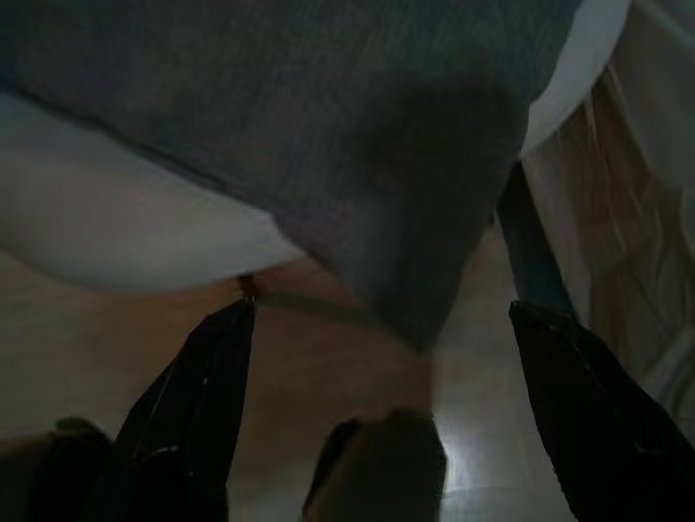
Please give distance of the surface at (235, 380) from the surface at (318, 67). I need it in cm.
11.7 cm
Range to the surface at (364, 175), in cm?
16.8 cm
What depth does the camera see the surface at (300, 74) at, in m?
0.161 m
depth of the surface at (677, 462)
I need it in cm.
6.5 cm
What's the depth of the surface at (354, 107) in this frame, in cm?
16.2 cm
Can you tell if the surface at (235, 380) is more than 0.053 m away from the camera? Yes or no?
Yes
